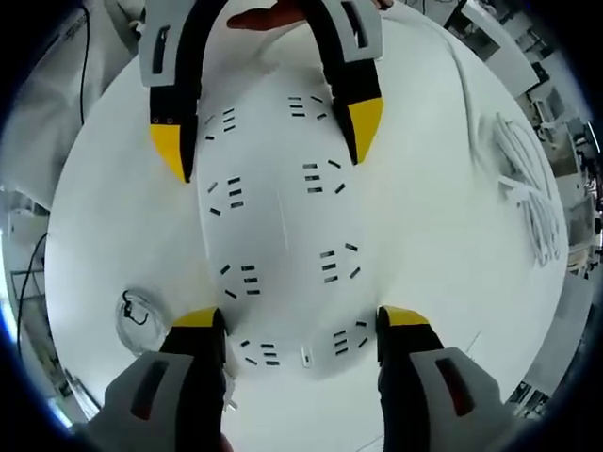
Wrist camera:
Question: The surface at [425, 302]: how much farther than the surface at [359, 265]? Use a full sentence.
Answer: How much farther the surface at [425, 302] is than the surface at [359, 265] from the camera: 0.9 in.

